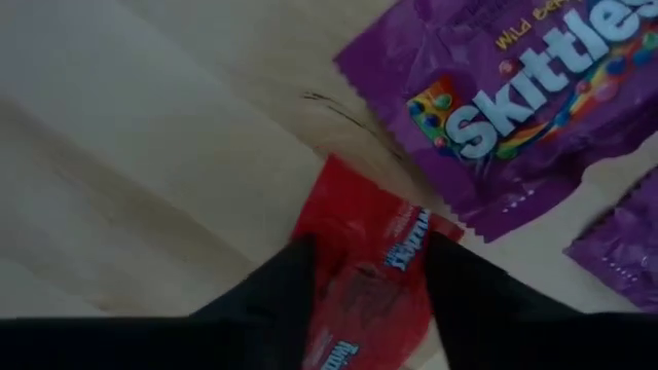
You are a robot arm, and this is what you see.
<question>With the red candy packet at <371, 229> as the reference, is the purple packet at <506, 83> to its left or right in the image?</question>
<answer>Right.</answer>
<question>quick one: in the image, would the purple packet at <506, 83> go down or up to get to the red candy packet at <371, 229>?</question>
<answer>Down.</answer>
